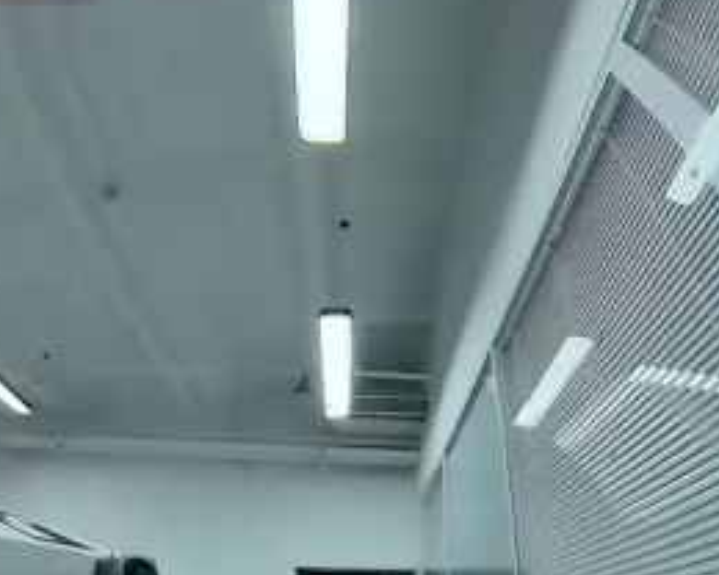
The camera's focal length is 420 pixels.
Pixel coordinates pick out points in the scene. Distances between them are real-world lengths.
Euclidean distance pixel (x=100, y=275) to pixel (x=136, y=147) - 110 centimetres
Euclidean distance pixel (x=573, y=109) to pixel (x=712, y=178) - 72 centimetres
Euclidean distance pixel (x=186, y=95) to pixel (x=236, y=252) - 116 centimetres
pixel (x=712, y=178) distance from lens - 65 centimetres
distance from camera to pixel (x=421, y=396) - 389 centimetres
